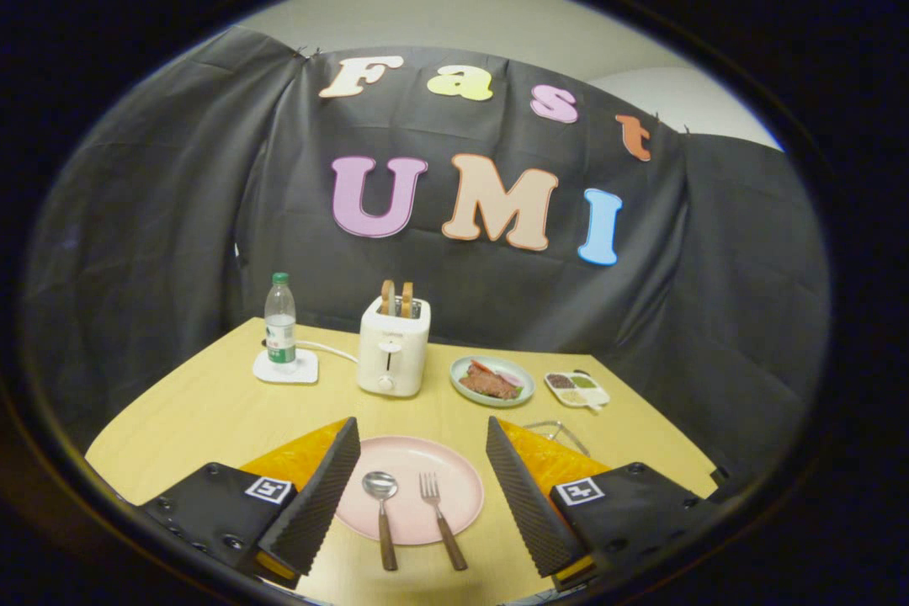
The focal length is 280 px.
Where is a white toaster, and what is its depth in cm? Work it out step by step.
Position in the image: (392, 333)
Edges: (359, 341), (425, 350)
Span in pixels = sqrt((425 - 359)^2 + (350 - 341)^2) = 67 px
Real span: about 11.8 cm
Distance = focal length * real span / span in pixels = 280 * 11.8 / 67 = 49.3 cm
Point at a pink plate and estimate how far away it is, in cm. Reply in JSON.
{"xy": [404, 455], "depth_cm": 35.3}
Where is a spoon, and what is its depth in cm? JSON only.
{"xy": [378, 482], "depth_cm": 29.2}
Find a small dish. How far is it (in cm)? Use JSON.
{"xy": [512, 367], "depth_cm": 68.0}
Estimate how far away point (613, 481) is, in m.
0.060
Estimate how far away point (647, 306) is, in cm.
87.4
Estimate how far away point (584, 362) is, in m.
0.821
